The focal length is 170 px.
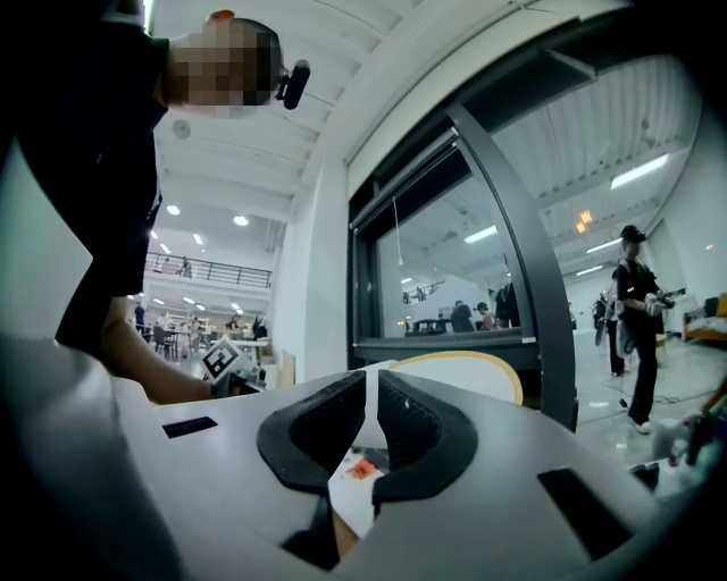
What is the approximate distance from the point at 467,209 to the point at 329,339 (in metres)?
0.932

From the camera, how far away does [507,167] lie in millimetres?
347

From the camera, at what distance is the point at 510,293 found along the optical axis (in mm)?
445

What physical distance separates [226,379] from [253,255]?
7323mm

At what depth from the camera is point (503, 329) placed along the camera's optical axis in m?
0.384

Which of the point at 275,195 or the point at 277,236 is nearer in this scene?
the point at 275,195

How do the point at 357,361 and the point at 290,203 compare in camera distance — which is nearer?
the point at 357,361

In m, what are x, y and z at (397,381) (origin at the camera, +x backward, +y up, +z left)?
(-0.089, -0.052, -0.016)

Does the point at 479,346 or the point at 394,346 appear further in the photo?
the point at 394,346

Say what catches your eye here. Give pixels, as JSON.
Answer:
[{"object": "white table", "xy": [466, 373]}]

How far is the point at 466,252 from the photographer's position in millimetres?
631

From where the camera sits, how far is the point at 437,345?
51.8 cm

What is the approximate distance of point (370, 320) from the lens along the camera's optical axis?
1.029 metres

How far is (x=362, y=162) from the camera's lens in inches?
42.34

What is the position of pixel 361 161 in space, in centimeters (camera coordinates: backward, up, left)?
(-110.1, 94.2, 5.5)

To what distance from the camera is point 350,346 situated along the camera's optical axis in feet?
3.147

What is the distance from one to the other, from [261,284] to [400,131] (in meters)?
7.052

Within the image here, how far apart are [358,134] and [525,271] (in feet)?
4.839
